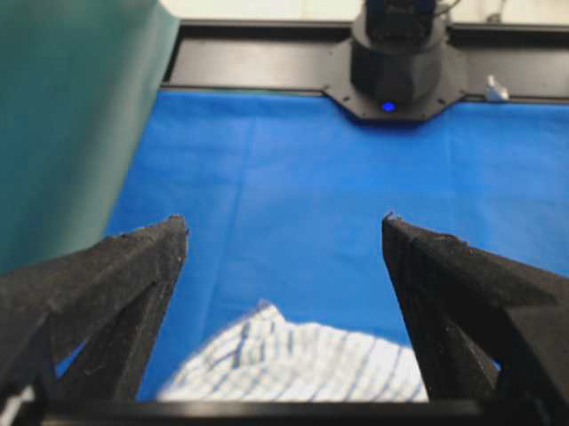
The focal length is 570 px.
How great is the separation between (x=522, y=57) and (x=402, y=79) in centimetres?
24.7

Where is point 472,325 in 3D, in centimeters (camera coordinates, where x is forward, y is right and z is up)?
(10.0, 3.5, -2.1)

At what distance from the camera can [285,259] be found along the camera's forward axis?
67.3 centimetres

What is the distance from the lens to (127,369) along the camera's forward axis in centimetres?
12.7

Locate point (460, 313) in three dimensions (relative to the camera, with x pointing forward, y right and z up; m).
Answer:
(0.105, 0.035, -0.019)

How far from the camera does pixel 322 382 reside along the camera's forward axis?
0.529 m

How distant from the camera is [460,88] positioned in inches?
32.87

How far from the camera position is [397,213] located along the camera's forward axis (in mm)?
708

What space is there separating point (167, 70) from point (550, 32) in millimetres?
627

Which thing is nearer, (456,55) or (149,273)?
(149,273)

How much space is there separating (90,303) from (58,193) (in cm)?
58.2

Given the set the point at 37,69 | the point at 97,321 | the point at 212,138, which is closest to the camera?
the point at 97,321

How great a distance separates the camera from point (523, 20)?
3.223 feet

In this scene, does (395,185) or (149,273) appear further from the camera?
(395,185)

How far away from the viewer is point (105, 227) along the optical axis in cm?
72.4

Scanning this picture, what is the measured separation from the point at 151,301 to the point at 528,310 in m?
0.088

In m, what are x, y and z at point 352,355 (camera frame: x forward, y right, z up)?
(0.551, 0.076, -0.143)

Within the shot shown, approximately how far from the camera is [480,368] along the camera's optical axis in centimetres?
12.5

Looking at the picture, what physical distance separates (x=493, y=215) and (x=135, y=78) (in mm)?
526

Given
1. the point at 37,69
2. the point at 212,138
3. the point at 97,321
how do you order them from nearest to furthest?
the point at 97,321 → the point at 37,69 → the point at 212,138

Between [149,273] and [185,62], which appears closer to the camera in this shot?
[149,273]

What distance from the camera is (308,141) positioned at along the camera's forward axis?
811 mm

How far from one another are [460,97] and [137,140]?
476 millimetres
